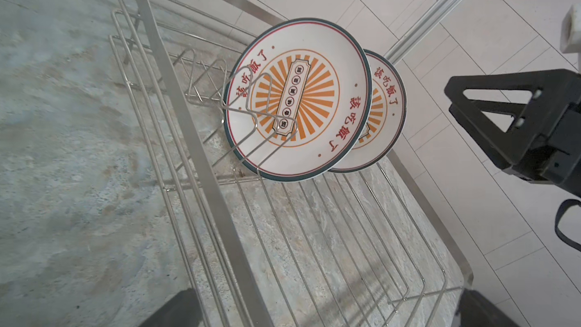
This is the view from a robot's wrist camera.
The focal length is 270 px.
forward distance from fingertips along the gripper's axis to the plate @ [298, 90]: 25.2 cm
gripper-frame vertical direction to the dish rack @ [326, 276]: down
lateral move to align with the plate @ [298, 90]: 3.0 cm to the left
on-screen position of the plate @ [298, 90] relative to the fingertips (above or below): above
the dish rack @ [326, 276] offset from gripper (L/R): 0.1 cm to the right
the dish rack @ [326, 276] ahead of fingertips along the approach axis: 16.5 cm
